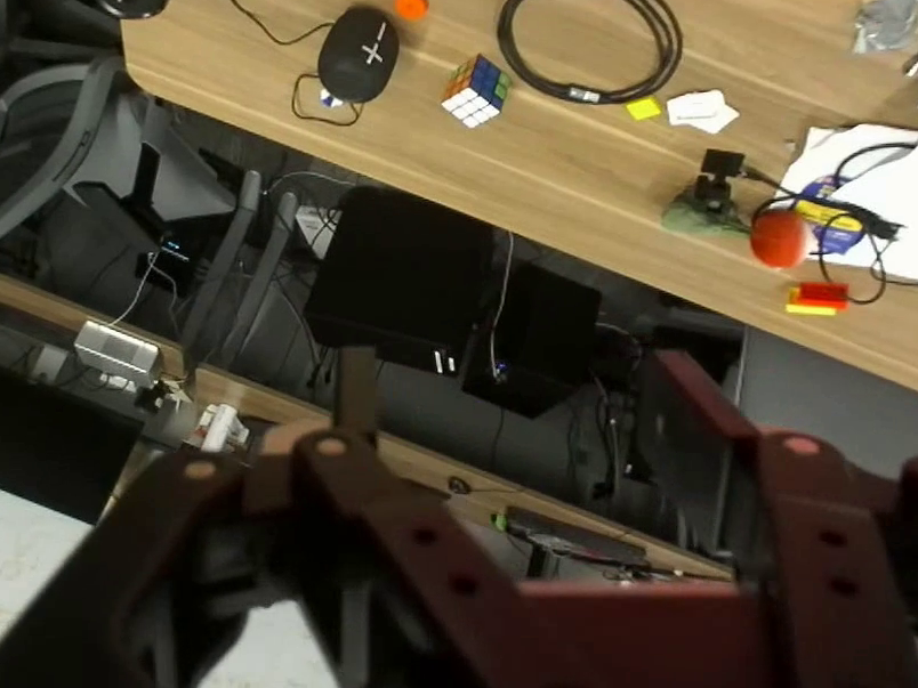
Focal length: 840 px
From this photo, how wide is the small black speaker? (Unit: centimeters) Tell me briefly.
Probably around 9.5 centimeters.

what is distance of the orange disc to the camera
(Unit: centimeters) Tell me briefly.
I'd estimate 103.6 centimeters.

